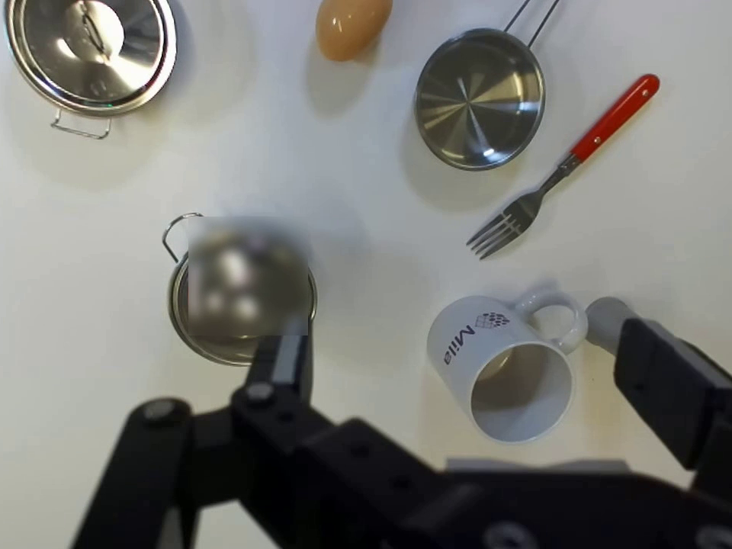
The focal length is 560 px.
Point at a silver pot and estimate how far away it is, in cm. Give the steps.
Pixel: (94, 48)
Edge pixels: (19, 69), (171, 69)
Size in pixels = 171 − 19 = 152 px
True size ≈ 8.9 cm
Depth = focal length × true size ÷ size in pixels = 560 × 8.9 ÷ 152 = 32.8 cm
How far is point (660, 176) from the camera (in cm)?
46.0
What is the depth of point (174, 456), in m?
0.097
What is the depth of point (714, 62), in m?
0.442
